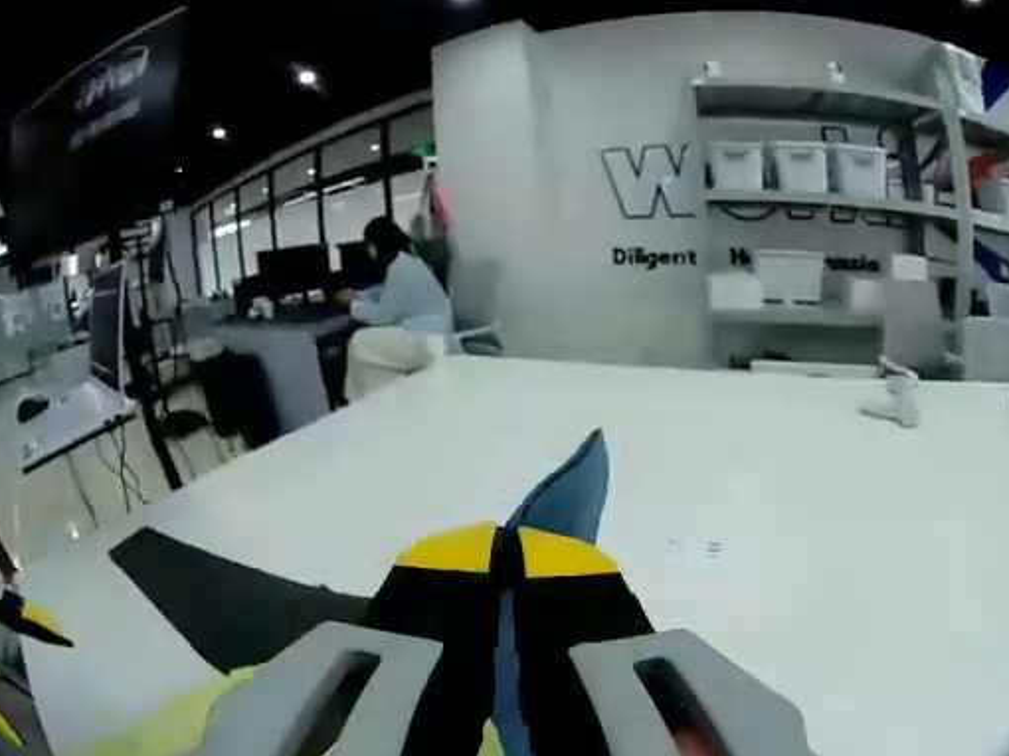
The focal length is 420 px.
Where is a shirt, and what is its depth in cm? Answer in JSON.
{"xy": [410, 299], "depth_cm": 211.1}
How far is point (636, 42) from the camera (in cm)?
207.3
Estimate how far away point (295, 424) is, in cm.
229.6
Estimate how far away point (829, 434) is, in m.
0.51
